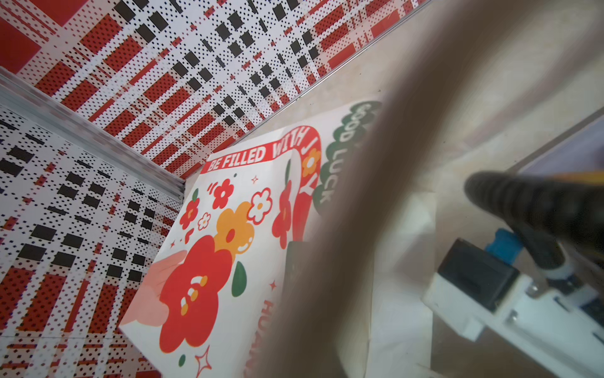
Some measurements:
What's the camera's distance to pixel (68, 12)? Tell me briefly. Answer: Maybe 32.5 cm.
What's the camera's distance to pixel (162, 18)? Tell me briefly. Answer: Maybe 36.6 cm.
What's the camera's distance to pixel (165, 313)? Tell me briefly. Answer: Maybe 15.3 cm.
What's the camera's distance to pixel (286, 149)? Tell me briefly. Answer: Maybe 15.6 cm.
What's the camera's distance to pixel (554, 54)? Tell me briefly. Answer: Maybe 26.0 cm.
